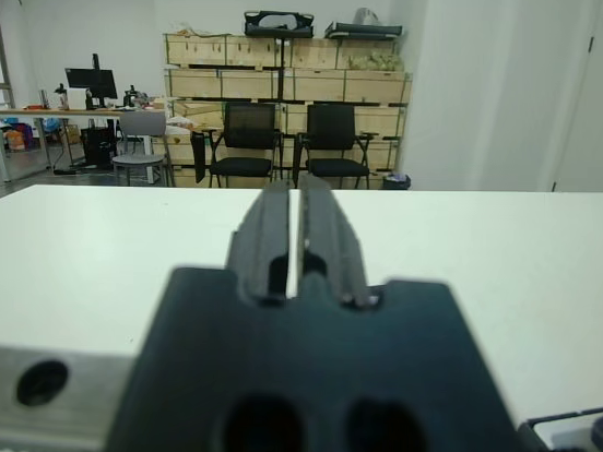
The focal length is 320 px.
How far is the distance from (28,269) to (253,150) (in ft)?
8.83

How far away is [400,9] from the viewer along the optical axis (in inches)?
110.64

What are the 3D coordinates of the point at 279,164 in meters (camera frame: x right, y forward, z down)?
(-0.211, 3.007, -0.582)

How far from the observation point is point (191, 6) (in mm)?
2888

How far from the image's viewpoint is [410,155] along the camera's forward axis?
280.9 cm

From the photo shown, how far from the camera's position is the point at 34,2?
388.5cm

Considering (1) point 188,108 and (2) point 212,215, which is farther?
(1) point 188,108

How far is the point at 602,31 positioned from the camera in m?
2.04

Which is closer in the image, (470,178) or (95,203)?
(95,203)

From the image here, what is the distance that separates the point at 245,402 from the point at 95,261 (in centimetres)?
39.7

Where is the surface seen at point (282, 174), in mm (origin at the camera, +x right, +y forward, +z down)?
(-182, 3042, -495)

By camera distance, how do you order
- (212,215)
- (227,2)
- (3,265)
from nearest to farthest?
(3,265) < (212,215) < (227,2)

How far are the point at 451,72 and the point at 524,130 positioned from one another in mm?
711

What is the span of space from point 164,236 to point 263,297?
1.382ft

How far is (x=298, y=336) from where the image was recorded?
0.05 m

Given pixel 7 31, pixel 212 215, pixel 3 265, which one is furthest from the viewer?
pixel 7 31

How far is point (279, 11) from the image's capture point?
111.40 inches

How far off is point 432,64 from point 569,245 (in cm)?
249.9

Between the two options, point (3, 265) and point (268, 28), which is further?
point (268, 28)

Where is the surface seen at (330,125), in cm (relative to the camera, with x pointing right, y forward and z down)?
(24.6, 272.2, -86.2)

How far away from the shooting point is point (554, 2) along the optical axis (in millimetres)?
2169

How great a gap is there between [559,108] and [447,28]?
101.8cm

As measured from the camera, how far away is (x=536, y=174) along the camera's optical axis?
2.57 meters
